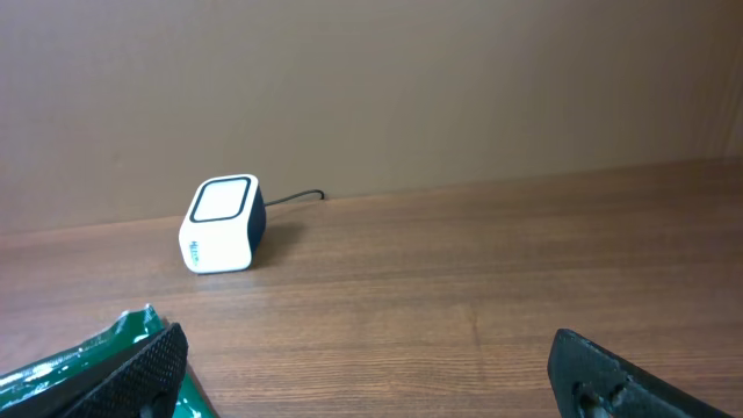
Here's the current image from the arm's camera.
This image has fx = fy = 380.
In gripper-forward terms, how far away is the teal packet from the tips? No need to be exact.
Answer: I'd say 17cm.
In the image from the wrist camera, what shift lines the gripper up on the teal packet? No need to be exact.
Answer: I'd say 29cm left and 20cm down.
